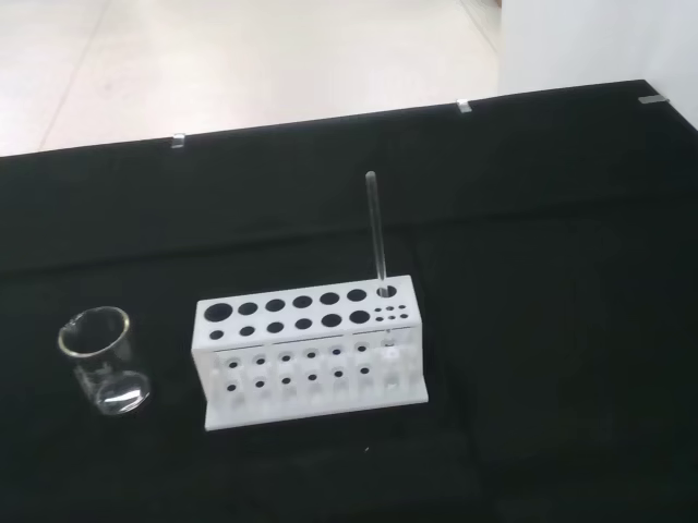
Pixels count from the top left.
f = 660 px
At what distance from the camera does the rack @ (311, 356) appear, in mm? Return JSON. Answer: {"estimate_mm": 686}
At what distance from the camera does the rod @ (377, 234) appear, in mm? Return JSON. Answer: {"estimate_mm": 628}
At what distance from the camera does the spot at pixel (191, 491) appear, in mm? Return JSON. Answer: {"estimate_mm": 630}
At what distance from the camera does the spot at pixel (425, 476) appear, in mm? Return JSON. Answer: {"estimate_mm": 624}
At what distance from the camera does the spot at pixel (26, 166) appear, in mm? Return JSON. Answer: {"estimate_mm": 1113}
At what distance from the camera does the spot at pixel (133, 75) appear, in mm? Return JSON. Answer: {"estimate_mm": 3154}
